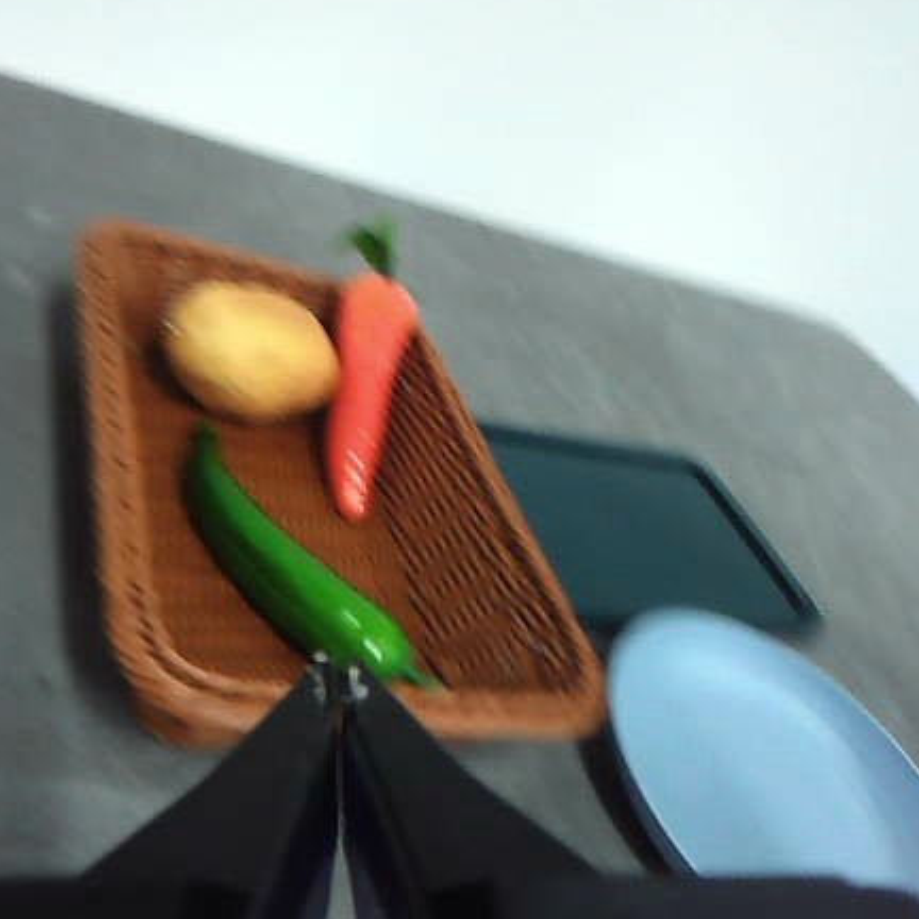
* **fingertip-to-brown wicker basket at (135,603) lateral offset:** Left: 6.5 centimetres
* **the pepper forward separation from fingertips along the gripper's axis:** 23.0 centimetres
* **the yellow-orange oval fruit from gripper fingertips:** 32.5 centimetres
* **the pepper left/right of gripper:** Left
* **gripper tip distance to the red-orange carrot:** 35.2 centimetres
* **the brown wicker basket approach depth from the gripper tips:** 16.0 centimetres
